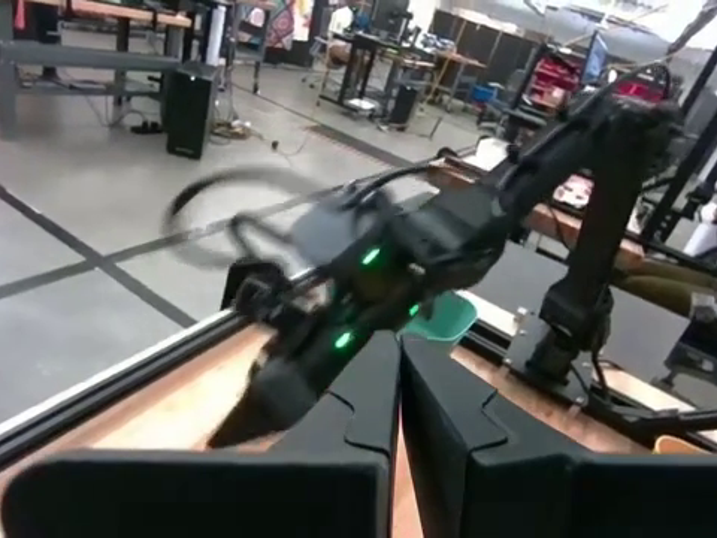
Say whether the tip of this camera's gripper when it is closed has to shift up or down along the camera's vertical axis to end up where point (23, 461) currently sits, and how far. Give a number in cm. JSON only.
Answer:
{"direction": "down", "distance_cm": 13.9}

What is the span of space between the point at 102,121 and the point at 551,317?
3.87 metres

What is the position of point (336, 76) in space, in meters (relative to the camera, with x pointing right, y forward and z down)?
(-0.277, 6.211, -2.463)

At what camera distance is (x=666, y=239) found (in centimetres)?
179.0

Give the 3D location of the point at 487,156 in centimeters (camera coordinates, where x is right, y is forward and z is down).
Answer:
(55.3, 207.2, -48.3)

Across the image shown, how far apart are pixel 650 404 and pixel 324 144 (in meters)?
4.32

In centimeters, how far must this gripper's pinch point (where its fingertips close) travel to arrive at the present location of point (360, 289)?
24.4

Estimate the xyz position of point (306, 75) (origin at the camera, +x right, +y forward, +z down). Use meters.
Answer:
(-0.671, 6.312, -2.523)

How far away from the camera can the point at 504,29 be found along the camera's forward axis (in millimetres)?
4940

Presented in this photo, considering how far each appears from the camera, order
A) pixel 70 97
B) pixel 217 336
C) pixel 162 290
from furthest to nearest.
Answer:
pixel 70 97 → pixel 162 290 → pixel 217 336

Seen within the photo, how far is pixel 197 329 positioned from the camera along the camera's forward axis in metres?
0.58

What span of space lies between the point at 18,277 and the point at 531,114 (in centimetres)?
285.5

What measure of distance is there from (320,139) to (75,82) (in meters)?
2.16

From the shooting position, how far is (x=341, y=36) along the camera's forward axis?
212.37 inches

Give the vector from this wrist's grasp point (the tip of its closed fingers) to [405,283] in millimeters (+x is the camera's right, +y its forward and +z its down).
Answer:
(25, 257, -9)

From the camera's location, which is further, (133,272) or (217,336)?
(133,272)

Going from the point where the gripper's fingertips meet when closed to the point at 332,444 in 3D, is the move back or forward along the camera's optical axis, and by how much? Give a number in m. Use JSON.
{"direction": "back", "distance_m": 0.051}

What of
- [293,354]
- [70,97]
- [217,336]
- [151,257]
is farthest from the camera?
[70,97]

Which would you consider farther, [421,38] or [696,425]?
[421,38]

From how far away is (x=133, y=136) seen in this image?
3552mm

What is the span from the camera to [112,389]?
18.45 inches

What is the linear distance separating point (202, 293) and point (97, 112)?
2.46m

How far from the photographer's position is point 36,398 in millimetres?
1429

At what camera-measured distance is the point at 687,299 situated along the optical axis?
1675mm

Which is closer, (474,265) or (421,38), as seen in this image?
(474,265)

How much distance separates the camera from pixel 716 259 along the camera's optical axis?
164.9 cm

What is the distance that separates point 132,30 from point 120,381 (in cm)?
403.3
